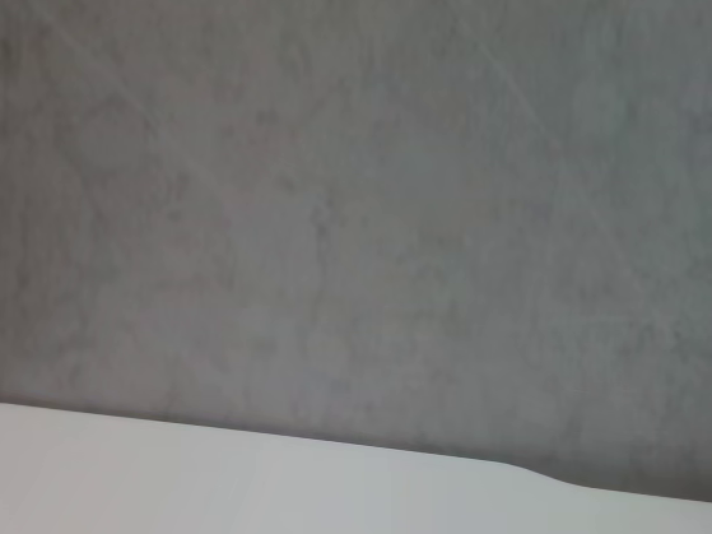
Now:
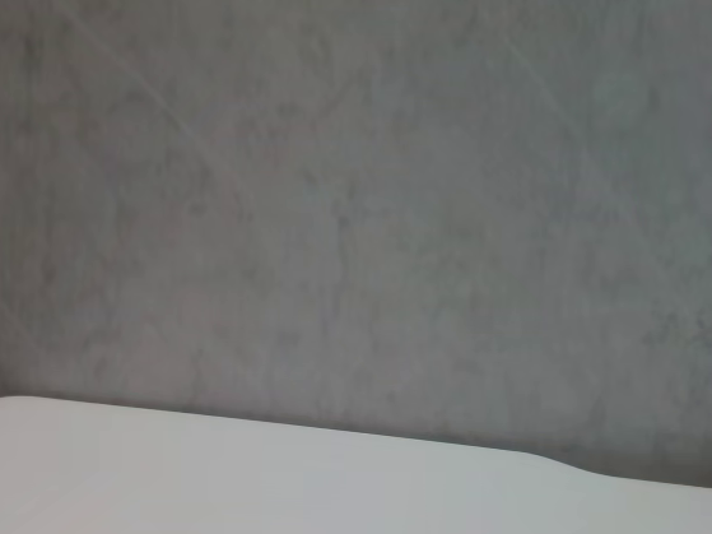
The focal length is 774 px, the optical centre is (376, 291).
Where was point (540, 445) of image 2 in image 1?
[518, 456]
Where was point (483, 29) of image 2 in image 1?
[462, 40]
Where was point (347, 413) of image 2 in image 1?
[323, 423]
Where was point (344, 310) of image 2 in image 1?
[322, 318]
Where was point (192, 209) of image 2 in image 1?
[170, 215]
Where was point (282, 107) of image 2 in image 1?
[261, 114]
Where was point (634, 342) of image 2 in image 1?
[612, 353]
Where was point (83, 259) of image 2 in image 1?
[58, 264]
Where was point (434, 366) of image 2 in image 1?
[412, 376]
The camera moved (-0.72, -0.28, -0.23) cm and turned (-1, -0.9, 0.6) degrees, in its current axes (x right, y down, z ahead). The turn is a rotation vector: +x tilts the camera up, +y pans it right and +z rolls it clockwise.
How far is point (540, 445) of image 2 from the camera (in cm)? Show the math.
Match in image 1: (518, 456)
Lens distortion: small
Corrected for the turn = (518, 456) rotated by (1, 0.9, -0.6) degrees = (532, 441)
Disparity in x = 532 - 540 = -8 px, too small to triangulate
Depth by eye ~ 57.9 cm
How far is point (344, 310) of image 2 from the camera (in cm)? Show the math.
Match in image 1: (322, 318)
Lens distortion: small
Corrected for the turn = (322, 318) rotated by (1, 0.9, -0.6) degrees = (334, 305)
Disparity in x = 334 - 344 = -10 px
Pixels from centre = 334 - 376 = -42 px
Depth = (focal length * move right - pixels from centre * move ahead) / disparity = (774 * (-0.72) - (-42) * (-0.23)) / (-10) = (-557.28 - 9.66) / (-10) = -566.94 / (-10) = 56.7 cm
